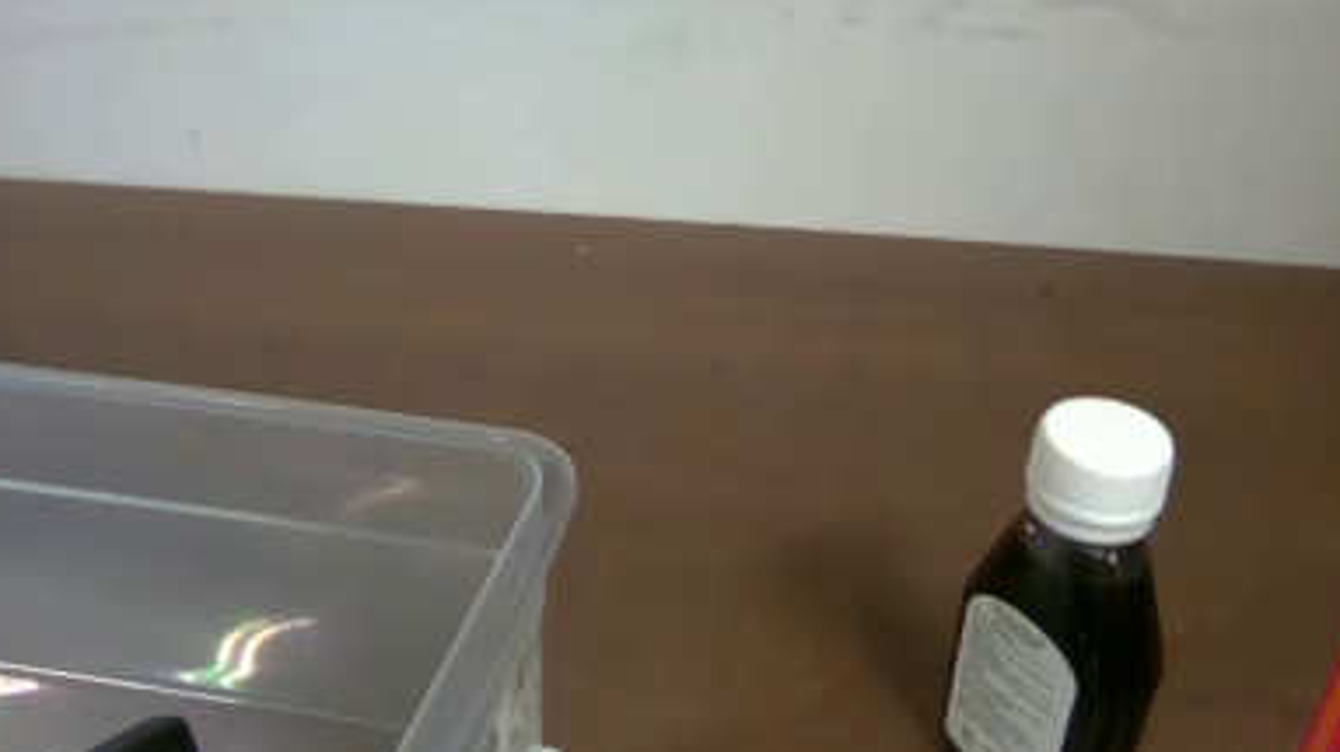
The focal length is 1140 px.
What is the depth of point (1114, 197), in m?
0.61
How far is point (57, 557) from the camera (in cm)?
29.8
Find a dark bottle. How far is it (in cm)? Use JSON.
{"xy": [1068, 627], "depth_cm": 26.0}
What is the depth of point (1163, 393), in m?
0.49
